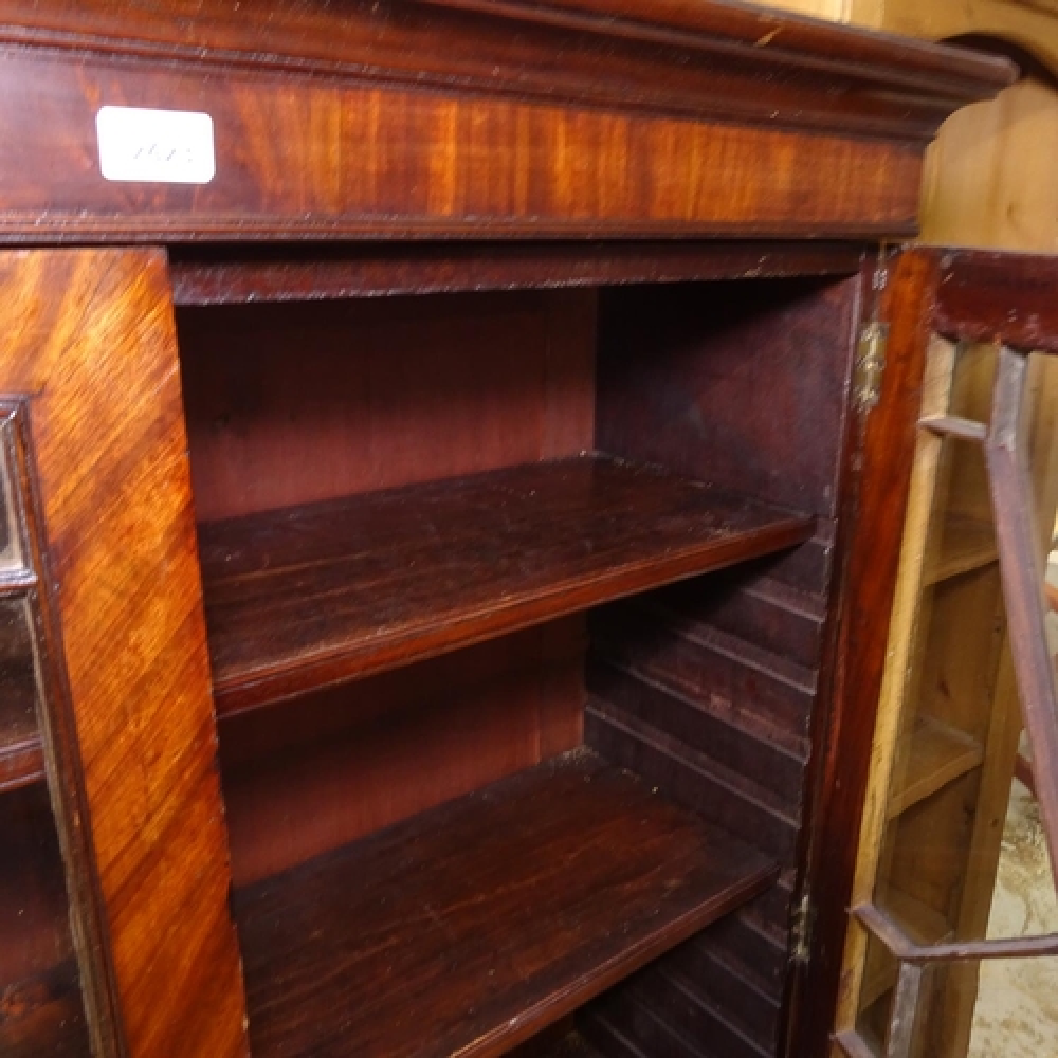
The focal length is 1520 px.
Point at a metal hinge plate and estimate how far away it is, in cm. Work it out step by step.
Location: (870, 365)
Edge pixels: (864, 409), (877, 322)
Apparent size = sqrt((877 - 864)^2 + (409 - 322)^2) = 88 px
Actual size ≈ 6.6 cm
Distance = focal length * actual size / apparent size = 1520 * 6.6 / 88 = 114.0 cm
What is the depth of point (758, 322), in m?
1.233
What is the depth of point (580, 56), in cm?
90.4
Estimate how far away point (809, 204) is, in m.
1.062
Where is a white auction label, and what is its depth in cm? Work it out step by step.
Location: (155, 144)
Edge pixels: (98, 136), (212, 153)
Apparent size = sqrt((212 - 98)^2 + (153 - 136)^2) = 115 px
Actual size ≈ 6.0 cm
Distance = focal length * actual size / apparent size = 1520 * 6.0 / 115 = 79.3 cm
